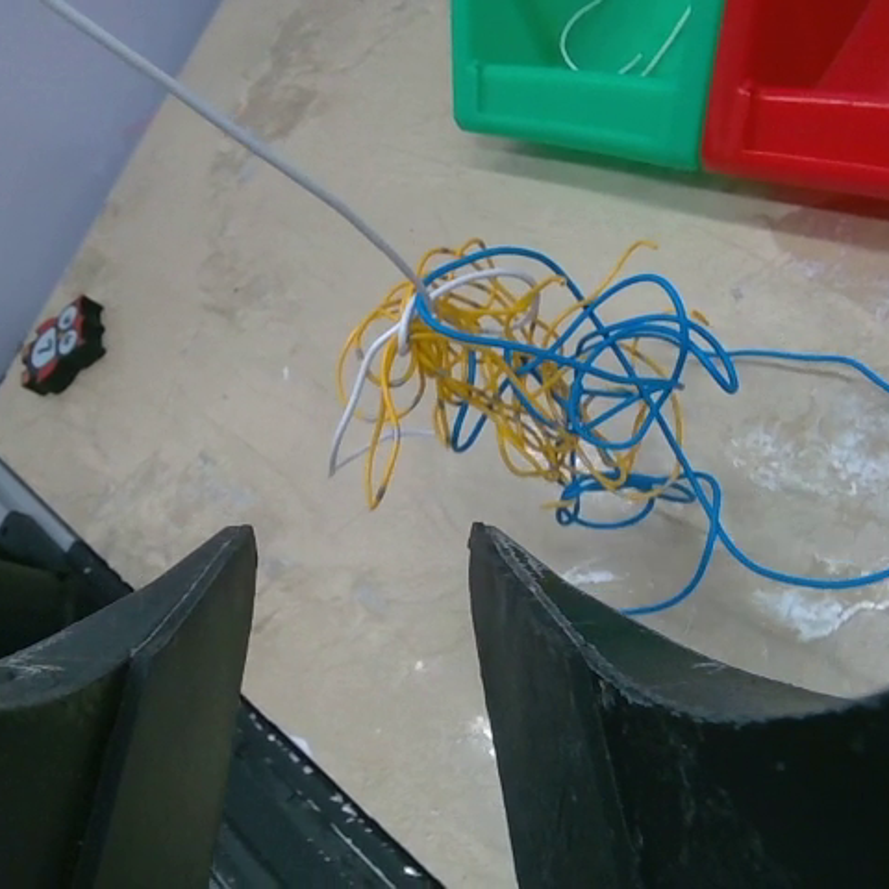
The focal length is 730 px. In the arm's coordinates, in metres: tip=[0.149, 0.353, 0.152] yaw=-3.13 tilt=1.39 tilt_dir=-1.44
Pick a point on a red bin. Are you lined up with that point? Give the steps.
Red bin: pixel (825, 100)
Where the gripper would land if it went straight down: (591, 659)
Error right in the image ≈ 0.115 m
Error up in the image ≈ 0.148 m
Image right, in the arm's axes = (cos(yaw), sin(yaw)) = (cos(-3.13), sin(-3.13)) = (-1.000, -0.012)
Image up, in the arm's axes = (-sin(yaw), cos(yaw)) = (0.012, -1.000)
Move = error right × image right + error up × image up = 0.115 × (-1.000, -0.012) + 0.148 × (0.012, -1.000) = (-0.113, -0.149) m
New position = tip + move = (0.149, 0.353) + (-0.113, -0.149) = (0.036, 0.204) m
Distance to move = √((-0.113)² + (-0.149)²) = 0.187 m
Lined up (within 0.02 m)? 0.187 ≥ 0.02, so no
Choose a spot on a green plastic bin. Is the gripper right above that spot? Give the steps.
Green plastic bin: pixel (517, 87)
Where the gripper would land if it went straight down: (591, 659)
Error right in the image ≈ 0.021 m (measured in the arm's xy plane; from this camera angle, the point appears left of the landing spot)
Error up in the image ≈ 0.226 m
Image right, in the arm's axes = (cos(yaw), sin(yaw)) = (cos(-3.13), sin(-3.13)) = (-1.000, -0.012)
Image up, in the arm's axes = (-sin(yaw), cos(yaw)) = (0.012, -1.000)
Move = error right × image right + error up × image up = 0.021 × (-1.000, -0.012) + 0.226 × (0.012, -1.000) = (-0.018, -0.226) m
New position = tip + move = (0.149, 0.353) + (-0.018, -0.226) = (0.131, 0.127) m
Distance to move = √((-0.018)² + (-0.226)²) = 0.227 m
Lined up (within 0.02 m)? 0.227 ≥ 0.02, so no
